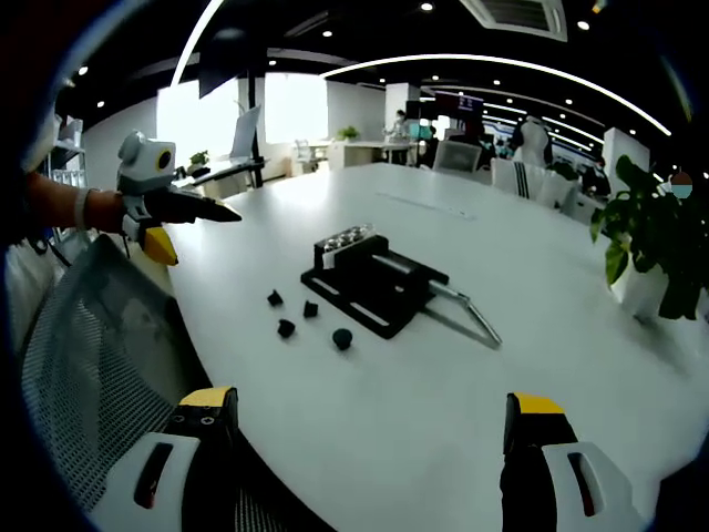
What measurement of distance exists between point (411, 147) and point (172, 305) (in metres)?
4.538

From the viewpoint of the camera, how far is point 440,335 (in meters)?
0.235

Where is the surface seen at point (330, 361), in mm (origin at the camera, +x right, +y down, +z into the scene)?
(-33, 74, 207)

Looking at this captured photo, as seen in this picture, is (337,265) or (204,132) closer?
(337,265)

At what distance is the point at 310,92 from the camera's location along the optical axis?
12.228 feet

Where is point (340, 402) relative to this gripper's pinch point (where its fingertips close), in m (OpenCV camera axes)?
(-0.025, 0.037, 0.048)

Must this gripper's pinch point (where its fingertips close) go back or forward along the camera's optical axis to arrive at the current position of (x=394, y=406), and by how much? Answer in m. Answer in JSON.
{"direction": "forward", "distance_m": 0.046}

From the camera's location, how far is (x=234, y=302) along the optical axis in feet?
0.877

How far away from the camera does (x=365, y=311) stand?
10.27 inches

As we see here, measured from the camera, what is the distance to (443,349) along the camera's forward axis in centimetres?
21.9

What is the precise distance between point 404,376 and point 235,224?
0.503m

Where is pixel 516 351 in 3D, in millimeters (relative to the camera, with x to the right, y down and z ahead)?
(164, 77, 210)

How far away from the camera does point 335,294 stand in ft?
0.932

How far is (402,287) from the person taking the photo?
26.2 cm

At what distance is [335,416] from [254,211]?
57.0 cm

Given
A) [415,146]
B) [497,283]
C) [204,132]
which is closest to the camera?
[497,283]

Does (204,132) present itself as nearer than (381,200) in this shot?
No

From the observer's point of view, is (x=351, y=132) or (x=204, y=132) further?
(x=351, y=132)

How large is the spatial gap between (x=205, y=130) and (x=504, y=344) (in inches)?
180.53

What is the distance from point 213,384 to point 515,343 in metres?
0.317

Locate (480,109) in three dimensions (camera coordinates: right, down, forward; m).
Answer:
(1.397, -2.109, 2.052)

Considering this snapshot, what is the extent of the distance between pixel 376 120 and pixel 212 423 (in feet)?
21.693

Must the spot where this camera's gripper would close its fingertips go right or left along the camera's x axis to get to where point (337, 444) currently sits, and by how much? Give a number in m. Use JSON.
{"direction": "left", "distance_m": 0.025}

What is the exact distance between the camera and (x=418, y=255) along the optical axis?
1.216 feet

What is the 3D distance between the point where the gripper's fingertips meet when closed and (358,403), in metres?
0.061

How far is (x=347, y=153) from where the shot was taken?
11.955 feet

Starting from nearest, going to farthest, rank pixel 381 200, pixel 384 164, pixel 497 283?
pixel 497 283
pixel 381 200
pixel 384 164
